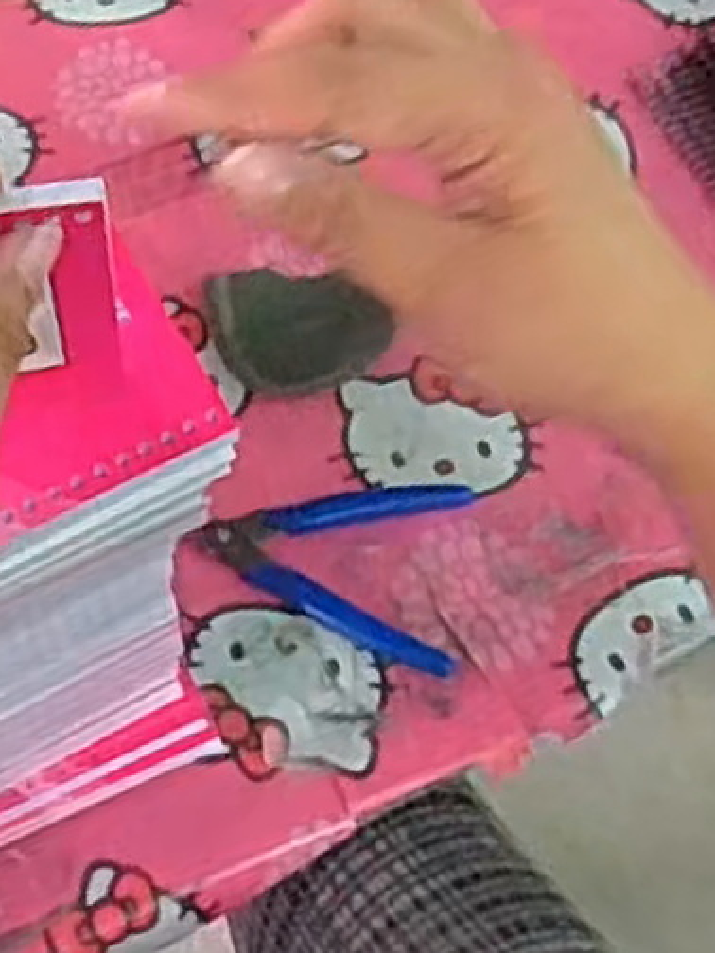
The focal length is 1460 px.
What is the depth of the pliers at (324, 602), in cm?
62.3
